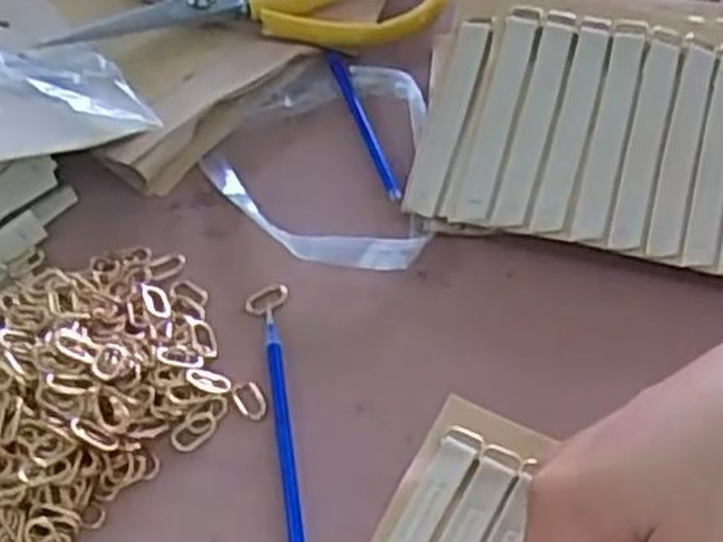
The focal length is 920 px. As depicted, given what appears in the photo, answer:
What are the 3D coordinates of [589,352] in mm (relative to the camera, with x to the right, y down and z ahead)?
(91, 33, 360)

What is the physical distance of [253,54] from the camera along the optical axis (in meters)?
0.45

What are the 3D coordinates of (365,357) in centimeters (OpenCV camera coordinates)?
(0.2, 3.5, 36.5)

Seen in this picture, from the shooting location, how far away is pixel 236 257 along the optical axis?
0.40 meters

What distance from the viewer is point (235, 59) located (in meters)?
0.45

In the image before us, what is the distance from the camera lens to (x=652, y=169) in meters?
0.38

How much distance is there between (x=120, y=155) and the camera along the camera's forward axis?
16.13 inches

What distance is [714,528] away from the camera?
0.23 meters

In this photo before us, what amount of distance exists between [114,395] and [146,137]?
0.411ft

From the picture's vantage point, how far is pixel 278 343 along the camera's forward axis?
36.5 cm

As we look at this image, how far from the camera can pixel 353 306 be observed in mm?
376

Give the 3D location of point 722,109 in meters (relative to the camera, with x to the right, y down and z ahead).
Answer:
(0.154, -0.068, 0.392)

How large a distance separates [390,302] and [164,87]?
151mm

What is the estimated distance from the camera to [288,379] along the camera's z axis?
0.36 metres

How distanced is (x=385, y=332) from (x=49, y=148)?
0.16 m

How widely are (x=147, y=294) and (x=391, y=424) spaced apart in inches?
4.43

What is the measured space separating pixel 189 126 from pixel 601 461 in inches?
9.93
